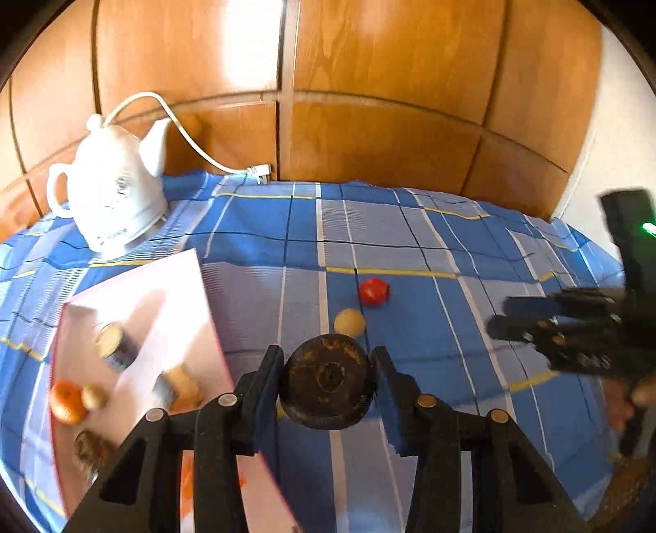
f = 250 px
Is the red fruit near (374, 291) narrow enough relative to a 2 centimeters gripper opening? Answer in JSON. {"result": false}
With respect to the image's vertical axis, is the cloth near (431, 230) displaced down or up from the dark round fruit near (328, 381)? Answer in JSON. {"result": "up"}
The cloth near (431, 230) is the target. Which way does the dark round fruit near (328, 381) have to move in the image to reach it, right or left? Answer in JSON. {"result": "right"}
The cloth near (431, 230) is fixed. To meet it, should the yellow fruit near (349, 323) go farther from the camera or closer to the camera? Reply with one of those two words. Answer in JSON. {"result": "farther"}
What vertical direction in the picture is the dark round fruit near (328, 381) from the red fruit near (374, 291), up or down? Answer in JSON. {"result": "down"}
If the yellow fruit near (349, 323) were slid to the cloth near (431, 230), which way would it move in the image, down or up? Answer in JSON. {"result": "up"}
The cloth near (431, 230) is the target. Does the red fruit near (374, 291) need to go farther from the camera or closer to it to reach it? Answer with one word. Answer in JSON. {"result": "farther"}
